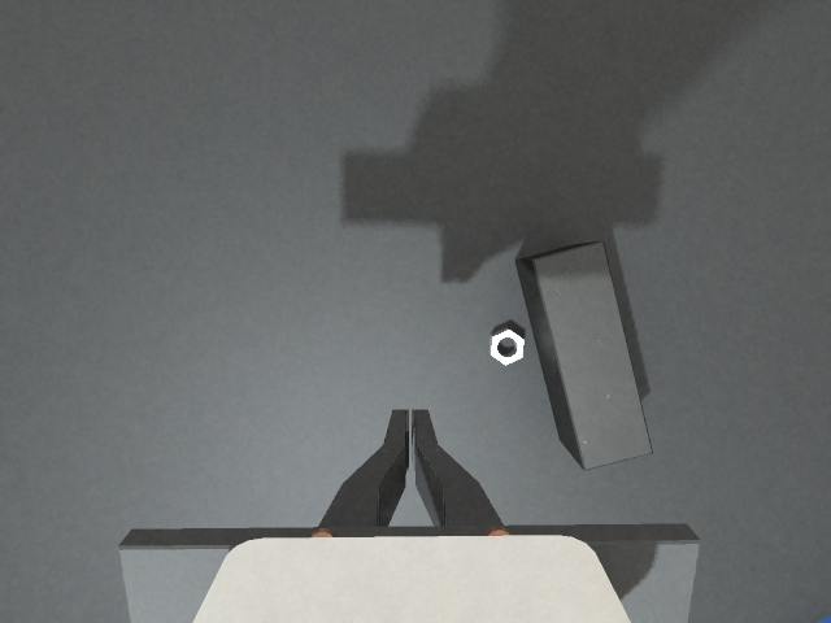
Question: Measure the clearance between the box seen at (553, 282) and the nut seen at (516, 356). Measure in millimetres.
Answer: 6

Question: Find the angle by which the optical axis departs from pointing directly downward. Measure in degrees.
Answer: 5

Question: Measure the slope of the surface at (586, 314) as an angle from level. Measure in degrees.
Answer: 0

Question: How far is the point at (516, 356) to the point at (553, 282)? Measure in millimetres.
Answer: 52

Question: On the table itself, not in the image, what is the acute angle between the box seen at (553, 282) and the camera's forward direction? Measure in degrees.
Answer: 20

